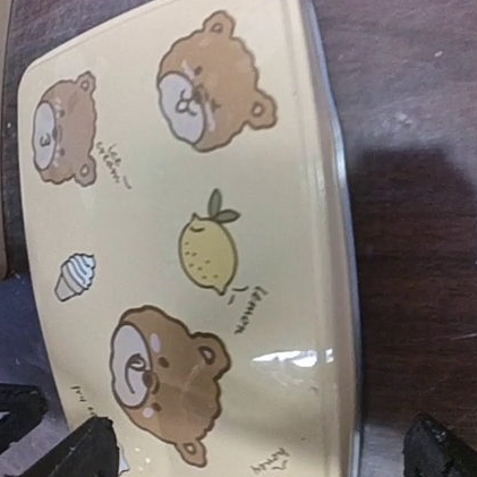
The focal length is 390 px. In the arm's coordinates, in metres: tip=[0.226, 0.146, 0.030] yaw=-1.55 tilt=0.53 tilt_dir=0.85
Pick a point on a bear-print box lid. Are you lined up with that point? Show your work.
Bear-print box lid: at (190, 240)
Spot straight below the gripper: (271, 424)
Error right in the picture ≈ -0.024 m
Error up in the picture ≈ 0.053 m
Picture right, in the arm's axes = (cos(yaw), sin(yaw)) = (cos(-1.55), sin(-1.55)) = (0.021, -1.000)
Picture up, in the arm's axes = (-sin(yaw), cos(yaw)) = (1.000, 0.021)
Move = error right * picture right + error up * picture up = -0.024 * (0.021, -1.000) + 0.053 * (1.000, 0.021) = (0.052, 0.025) m
Goal = tip + move = (0.226, 0.146) + (0.052, 0.025) = (0.278, 0.171) m
Distance to move = sqrt(0.052^2 + 0.025^2) = 0.058 m
Lined up (within 0.02 m)? 0.058 >= 0.02, so no
